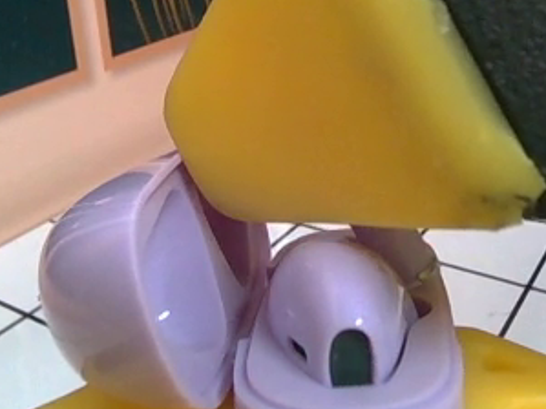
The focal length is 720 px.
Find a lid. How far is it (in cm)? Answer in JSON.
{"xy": [152, 278], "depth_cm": 6.3}
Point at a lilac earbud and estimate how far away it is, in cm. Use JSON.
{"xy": [342, 314], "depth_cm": 6.4}
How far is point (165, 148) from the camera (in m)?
0.802
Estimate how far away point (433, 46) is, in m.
0.053
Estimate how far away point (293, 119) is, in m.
0.065
